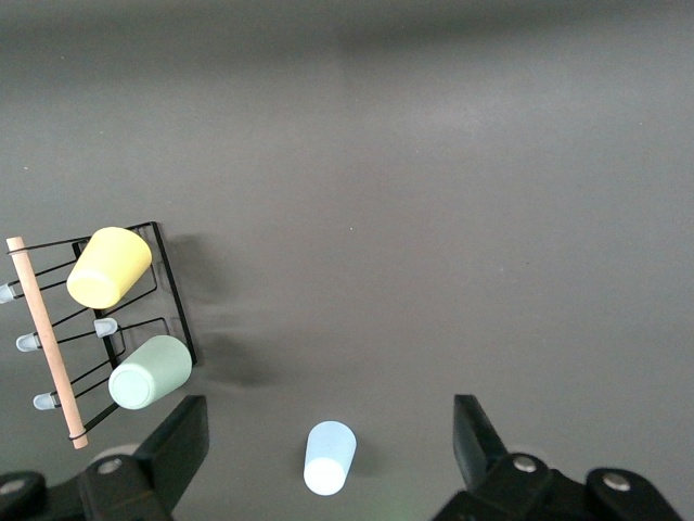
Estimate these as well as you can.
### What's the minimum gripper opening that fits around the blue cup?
About 6.6 cm, judging by the image.

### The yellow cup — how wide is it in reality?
Roughly 7.0 cm.

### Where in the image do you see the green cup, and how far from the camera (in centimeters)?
(148, 371), 49.5 cm

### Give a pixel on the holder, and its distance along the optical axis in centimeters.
(103, 330), 48.8 cm

